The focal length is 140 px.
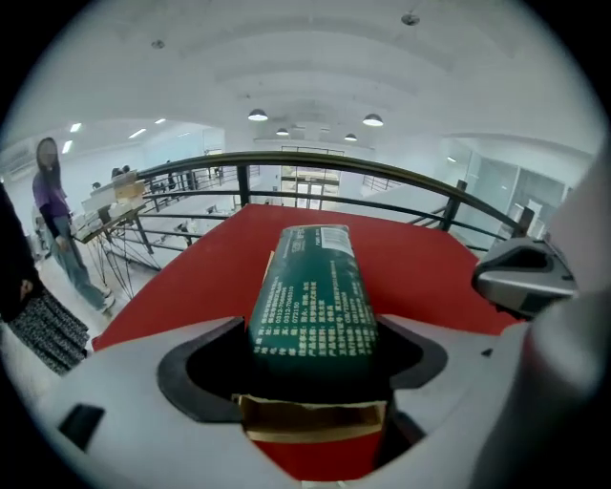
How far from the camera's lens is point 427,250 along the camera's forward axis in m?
0.460

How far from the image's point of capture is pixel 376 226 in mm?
602

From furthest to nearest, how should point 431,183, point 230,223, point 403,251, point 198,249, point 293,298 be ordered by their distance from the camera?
1. point 431,183
2. point 230,223
3. point 403,251
4. point 198,249
5. point 293,298

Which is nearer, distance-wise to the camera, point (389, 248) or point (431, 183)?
point (389, 248)

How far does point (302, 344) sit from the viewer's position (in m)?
0.068

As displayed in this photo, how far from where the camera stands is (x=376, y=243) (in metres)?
0.475

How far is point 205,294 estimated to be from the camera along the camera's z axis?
0.242 m

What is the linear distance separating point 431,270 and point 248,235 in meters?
0.595

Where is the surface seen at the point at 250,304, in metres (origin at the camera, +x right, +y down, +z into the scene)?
(-0.105, 0.109, 0.241)

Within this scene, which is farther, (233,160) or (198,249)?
(233,160)

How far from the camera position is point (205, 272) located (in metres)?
0.293

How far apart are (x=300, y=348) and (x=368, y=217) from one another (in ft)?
2.439

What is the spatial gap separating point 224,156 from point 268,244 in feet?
2.258

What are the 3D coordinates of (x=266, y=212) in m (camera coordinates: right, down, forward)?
(-0.192, -0.149, 0.645)

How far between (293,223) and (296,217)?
0.239 feet

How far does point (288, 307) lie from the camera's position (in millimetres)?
88

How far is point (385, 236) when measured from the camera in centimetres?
53.0
